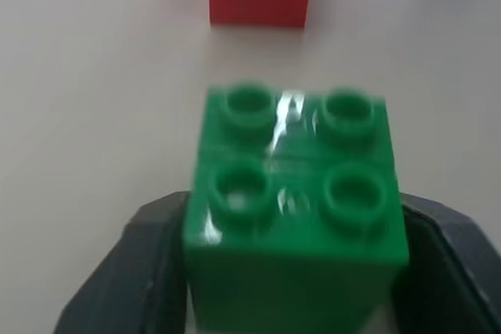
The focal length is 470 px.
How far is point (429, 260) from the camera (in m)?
0.077
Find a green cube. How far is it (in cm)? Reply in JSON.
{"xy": [297, 244], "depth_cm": 7.0}
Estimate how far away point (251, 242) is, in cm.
7.1
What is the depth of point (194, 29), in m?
0.158
